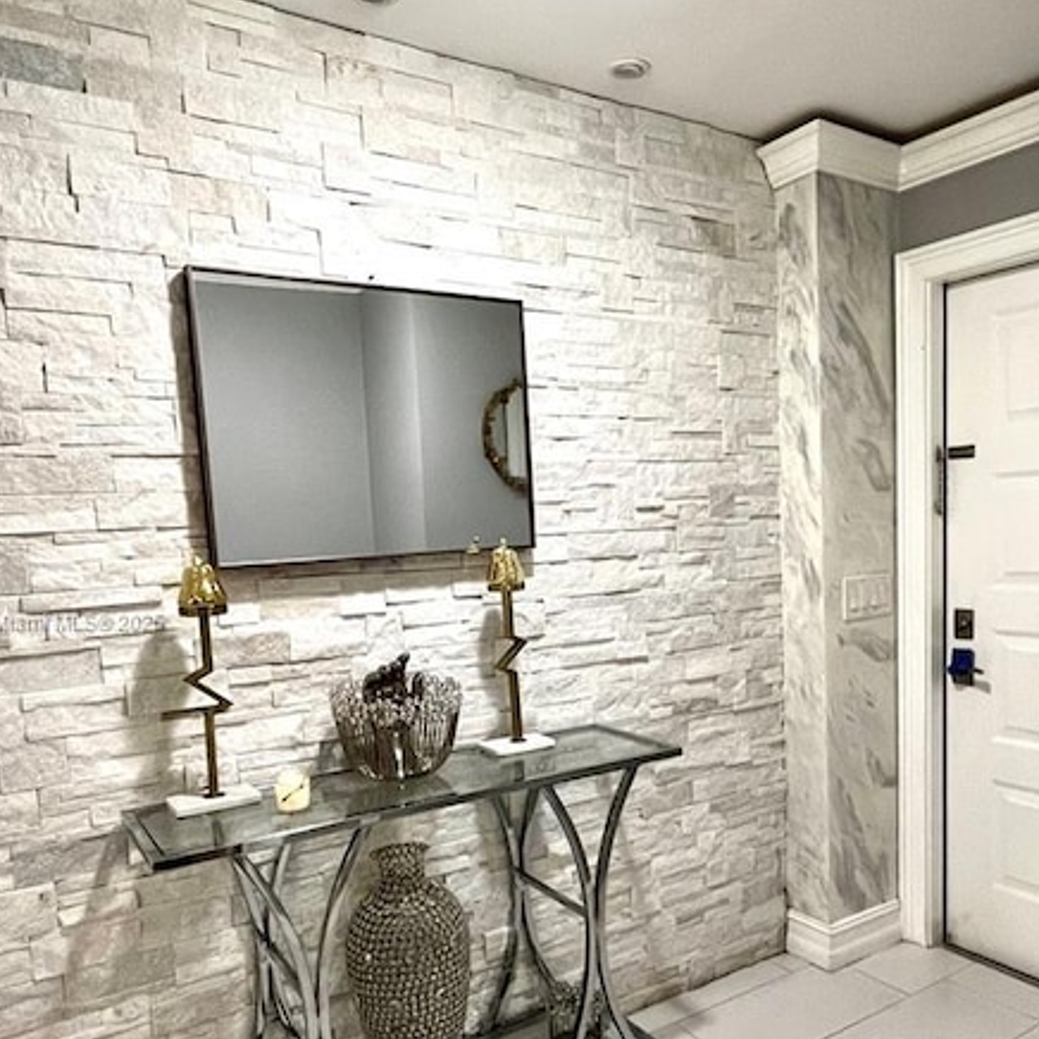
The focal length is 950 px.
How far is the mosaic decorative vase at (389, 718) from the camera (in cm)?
196.3
